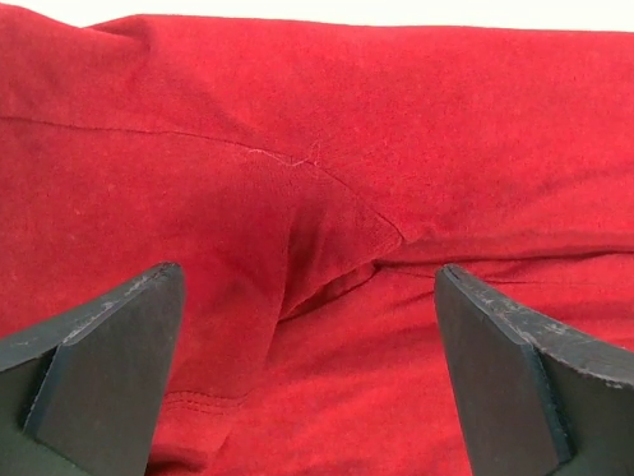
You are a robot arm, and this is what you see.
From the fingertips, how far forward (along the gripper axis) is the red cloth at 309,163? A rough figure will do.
Depth-wise, along the approach, the red cloth at 309,163 lies in front of the fingers by 6 cm.
